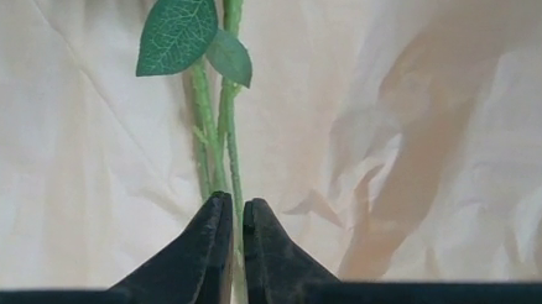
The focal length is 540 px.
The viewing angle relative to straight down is 45 deg.
